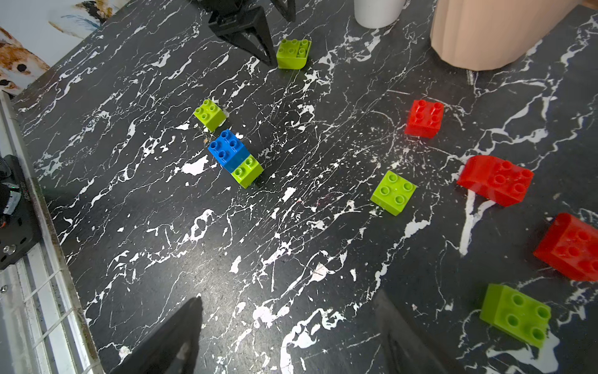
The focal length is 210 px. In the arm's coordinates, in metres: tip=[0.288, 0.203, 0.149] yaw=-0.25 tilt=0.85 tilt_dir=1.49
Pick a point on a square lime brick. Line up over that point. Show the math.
Square lime brick: at (518, 314)
Going straight down, the gripper lands at: (315, 291)
Gap right in the image ≈ 0.165 m
Gap up in the image ≈ -0.013 m
Image right, in the arm's axes = (cos(yaw), sin(yaw)) = (cos(-0.25), sin(-0.25)) = (0.969, -0.247)
Image up, in the arm's axes = (-sin(yaw), cos(yaw)) = (0.247, 0.969)
Move = gap right × image right + gap up × image up = 0.165 × (0.969, -0.247) + (-0.013) × (0.247, 0.969) = (0.157, -0.053) m
New position = tip + move = (0.288, 0.203) + (0.157, -0.053) = (0.445, 0.150) m
Length of the move = √(0.157² + (-0.053)²) = 0.166 m
Lined up before the move (within 0.02 m)? 0.166 ≥ 0.02, so no
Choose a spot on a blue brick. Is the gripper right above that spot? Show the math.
Blue brick: at (227, 148)
Going straight down, the gripper lands at: (315, 291)
Gap right in the image ≈ -0.084 m
Gap up in the image ≈ 0.131 m
Image right, in the arm's axes = (cos(yaw), sin(yaw)) = (cos(-0.25), sin(-0.25)) = (0.969, -0.247)
Image up, in the arm's axes = (-sin(yaw), cos(yaw)) = (0.247, 0.969)
Move = gap right × image right + gap up × image up = -0.084 × (0.969, -0.247) + 0.131 × (0.247, 0.969) = (-0.049, 0.148) m
New position = tip + move = (0.288, 0.203) + (-0.049, 0.148) = (0.239, 0.351) m
Length of the move = √((-0.049)² + 0.148²) = 0.156 m
Lined up (within 0.02 m)? 0.156 ≥ 0.02, so no
